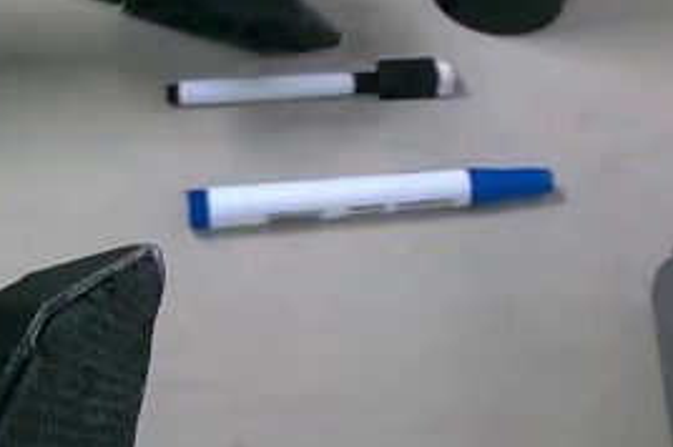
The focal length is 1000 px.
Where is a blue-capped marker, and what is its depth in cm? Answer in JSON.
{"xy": [222, 207], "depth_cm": 32.8}
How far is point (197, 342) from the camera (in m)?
0.300
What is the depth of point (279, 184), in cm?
33.6
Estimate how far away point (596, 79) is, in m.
0.407
